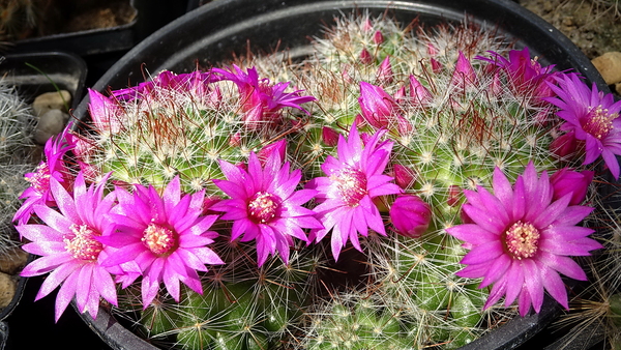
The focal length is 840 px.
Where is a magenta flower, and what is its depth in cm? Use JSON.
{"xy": [523, 239], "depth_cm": 13.6}
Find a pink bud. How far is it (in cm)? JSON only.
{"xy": [376, 105], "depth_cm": 16.0}
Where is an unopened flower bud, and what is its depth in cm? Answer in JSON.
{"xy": [410, 215], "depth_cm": 14.5}
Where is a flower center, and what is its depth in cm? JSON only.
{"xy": [351, 185], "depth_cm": 14.6}
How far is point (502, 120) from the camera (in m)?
0.156
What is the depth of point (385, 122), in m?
0.160
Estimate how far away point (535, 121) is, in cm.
15.6
